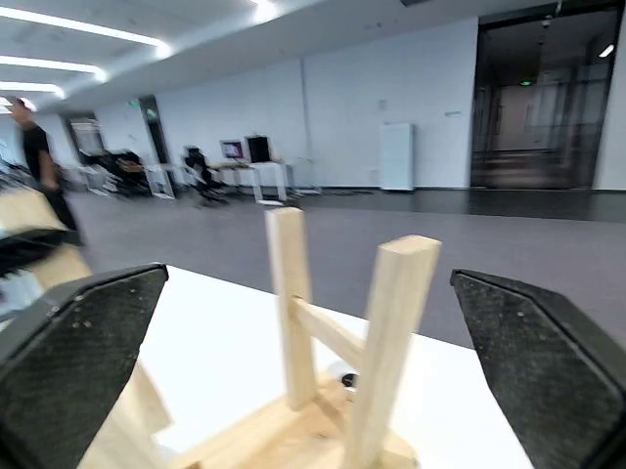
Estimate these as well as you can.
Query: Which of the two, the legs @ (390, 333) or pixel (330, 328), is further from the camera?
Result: pixel (330, 328)
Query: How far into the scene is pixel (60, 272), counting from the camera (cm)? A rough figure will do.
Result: 25 cm
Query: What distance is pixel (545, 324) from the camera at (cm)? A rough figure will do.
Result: 6 cm
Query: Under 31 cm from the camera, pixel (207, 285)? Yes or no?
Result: no
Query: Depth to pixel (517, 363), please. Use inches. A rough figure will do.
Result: 3 in
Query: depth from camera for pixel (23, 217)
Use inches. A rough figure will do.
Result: 9 in
